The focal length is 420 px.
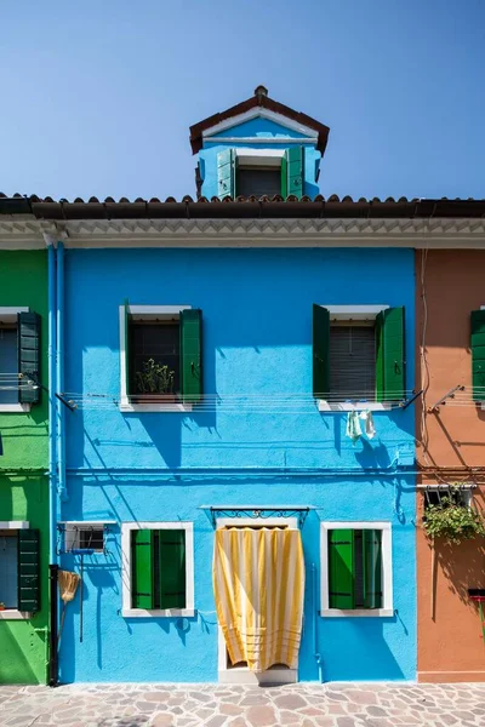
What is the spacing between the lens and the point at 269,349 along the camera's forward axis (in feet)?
22.3

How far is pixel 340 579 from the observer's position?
648cm

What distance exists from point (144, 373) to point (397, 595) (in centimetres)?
527

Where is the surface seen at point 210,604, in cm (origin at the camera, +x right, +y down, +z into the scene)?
(-50, 371, 650)

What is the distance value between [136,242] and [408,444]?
5.41 m

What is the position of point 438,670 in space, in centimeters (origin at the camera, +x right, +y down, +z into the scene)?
(301, 472, 648)

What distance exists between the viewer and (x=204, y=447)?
665 cm

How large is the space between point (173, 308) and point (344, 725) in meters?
6.17

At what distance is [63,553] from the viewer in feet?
21.3

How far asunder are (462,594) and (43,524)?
6.60m

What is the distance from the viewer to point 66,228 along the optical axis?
6.62 metres

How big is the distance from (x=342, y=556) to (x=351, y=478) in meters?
1.20

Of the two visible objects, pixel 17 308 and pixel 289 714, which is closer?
pixel 289 714

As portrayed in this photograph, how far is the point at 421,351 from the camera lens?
6836 mm

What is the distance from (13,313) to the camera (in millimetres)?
6758

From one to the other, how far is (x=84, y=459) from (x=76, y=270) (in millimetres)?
3037

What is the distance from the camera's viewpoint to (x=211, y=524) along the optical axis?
6.59 meters

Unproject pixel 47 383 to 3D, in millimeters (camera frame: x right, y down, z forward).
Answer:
(-3102, 319, 6727)

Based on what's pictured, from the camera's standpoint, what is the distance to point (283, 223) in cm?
652
